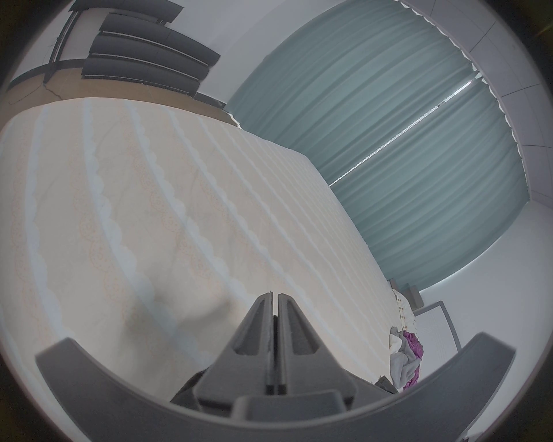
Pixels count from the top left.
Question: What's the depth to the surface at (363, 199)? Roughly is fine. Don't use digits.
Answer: four feet

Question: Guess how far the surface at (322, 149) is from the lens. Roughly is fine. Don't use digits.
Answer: five feet

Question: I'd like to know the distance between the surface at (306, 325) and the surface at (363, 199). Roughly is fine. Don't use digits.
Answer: five feet

